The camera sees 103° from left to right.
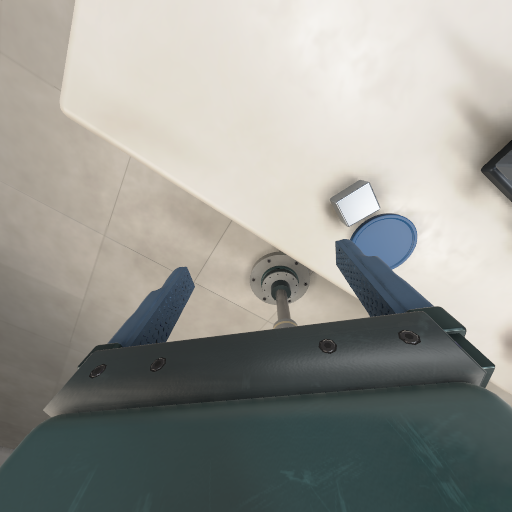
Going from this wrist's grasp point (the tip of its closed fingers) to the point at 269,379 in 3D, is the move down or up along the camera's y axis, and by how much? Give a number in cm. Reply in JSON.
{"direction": "down", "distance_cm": 2.4}

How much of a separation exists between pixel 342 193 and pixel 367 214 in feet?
0.151

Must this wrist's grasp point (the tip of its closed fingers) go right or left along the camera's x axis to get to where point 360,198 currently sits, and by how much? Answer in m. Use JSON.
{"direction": "right", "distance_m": 0.140}

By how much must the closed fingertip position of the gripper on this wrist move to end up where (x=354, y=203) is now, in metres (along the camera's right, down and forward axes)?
(0.133, -0.080, 0.126)

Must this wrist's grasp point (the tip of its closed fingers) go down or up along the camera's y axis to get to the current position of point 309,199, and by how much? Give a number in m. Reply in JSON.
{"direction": "up", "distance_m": 0.093}

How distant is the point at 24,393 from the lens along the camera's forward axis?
79.89 inches

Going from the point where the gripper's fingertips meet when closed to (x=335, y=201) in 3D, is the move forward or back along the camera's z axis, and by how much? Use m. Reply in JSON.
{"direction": "forward", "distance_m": 0.128}

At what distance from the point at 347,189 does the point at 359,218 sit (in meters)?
0.045

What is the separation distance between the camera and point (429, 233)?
324 mm

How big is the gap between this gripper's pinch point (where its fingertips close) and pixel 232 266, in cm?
114.6

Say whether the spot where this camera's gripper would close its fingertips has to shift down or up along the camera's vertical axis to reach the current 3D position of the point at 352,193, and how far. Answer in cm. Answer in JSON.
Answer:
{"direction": "up", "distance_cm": 9.2}

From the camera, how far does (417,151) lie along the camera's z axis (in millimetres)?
274

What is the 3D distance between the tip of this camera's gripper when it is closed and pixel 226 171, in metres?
0.198

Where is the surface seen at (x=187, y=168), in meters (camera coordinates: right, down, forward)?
(-0.100, -0.128, 0.294)

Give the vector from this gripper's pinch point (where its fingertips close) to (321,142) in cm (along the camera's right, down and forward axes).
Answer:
(8.6, -16.1, 12.1)

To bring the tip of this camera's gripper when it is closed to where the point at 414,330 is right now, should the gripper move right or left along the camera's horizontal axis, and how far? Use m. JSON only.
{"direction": "right", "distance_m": 0.039}

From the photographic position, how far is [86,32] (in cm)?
23.3

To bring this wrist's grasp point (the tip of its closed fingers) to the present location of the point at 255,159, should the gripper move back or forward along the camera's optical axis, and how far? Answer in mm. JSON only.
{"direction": "forward", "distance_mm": 133}

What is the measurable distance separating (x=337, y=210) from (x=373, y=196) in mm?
48

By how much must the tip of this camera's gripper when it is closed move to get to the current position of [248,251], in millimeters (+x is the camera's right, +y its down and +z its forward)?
(-49, -35, 1083)
